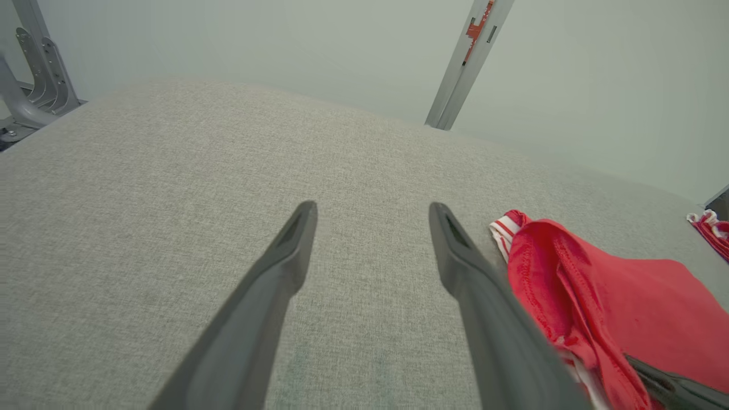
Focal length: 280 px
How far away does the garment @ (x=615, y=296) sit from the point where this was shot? 18.9 centimeters.
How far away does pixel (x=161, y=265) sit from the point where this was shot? 17.5 centimeters.
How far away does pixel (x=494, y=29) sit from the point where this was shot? 59.6 centimeters.
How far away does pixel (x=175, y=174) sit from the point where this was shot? 23.3 centimeters.
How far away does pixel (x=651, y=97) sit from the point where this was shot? 66.7 centimeters.
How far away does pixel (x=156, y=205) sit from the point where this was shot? 20.7 centimeters.
